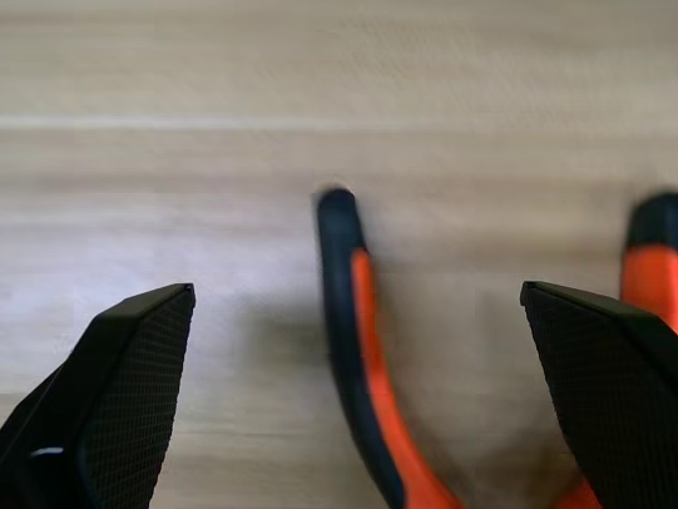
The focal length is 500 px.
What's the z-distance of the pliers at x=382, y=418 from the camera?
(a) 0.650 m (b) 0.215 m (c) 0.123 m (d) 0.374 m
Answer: (c) 0.123 m
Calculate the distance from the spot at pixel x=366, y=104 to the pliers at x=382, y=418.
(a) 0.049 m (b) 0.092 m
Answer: (b) 0.092 m
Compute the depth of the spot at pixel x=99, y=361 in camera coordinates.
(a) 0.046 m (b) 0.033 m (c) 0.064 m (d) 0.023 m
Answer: (c) 0.064 m
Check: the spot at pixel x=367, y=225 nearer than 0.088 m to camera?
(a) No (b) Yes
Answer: (a) No
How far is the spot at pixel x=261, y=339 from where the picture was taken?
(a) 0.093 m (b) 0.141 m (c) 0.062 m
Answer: (b) 0.141 m
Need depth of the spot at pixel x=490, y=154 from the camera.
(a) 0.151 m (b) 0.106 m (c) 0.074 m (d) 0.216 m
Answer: (a) 0.151 m
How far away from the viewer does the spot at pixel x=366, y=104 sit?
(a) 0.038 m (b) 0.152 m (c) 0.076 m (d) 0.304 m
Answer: (b) 0.152 m
